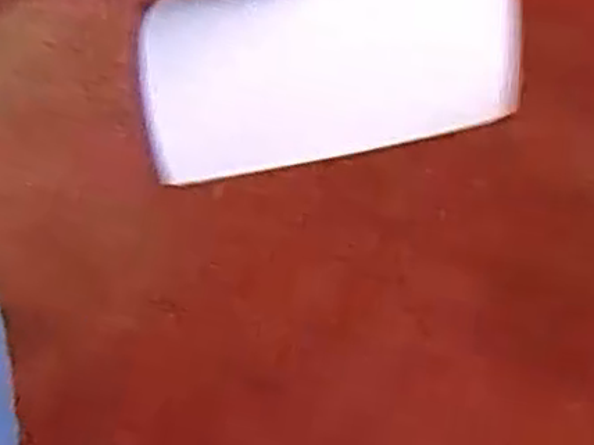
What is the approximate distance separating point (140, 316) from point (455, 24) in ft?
0.802

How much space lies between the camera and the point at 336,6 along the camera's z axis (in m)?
0.377

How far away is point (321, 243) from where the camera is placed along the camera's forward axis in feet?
1.735

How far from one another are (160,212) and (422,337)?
170mm

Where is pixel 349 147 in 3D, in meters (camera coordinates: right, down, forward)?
(0.022, -0.032, 0.409)

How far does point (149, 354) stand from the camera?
1.688ft

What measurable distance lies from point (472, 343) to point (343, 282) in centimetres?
7.6

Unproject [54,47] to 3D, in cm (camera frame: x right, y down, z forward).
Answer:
(-16.0, -11.7, 64.9)

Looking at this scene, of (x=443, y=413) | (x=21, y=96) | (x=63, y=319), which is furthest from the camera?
(x=21, y=96)

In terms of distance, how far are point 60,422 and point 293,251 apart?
0.144 metres

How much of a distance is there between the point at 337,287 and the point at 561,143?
160 mm

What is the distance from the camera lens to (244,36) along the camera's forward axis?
389mm

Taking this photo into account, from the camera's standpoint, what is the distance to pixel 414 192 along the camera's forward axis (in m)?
0.540

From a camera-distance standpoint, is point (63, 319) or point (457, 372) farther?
point (63, 319)

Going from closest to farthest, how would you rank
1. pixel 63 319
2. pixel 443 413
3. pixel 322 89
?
1. pixel 322 89
2. pixel 443 413
3. pixel 63 319

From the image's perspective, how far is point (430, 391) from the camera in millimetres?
476

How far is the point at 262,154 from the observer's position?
0.413 meters

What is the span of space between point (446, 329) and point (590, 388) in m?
0.077

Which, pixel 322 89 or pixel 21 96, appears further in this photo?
pixel 21 96

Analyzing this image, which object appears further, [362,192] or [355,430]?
[362,192]

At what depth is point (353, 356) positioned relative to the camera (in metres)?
0.494

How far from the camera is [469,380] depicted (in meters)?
0.476

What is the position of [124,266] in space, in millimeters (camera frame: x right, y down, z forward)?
(-95, 24, 549)
